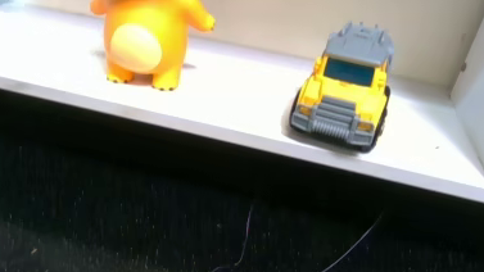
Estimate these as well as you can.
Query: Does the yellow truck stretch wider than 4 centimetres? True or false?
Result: True.
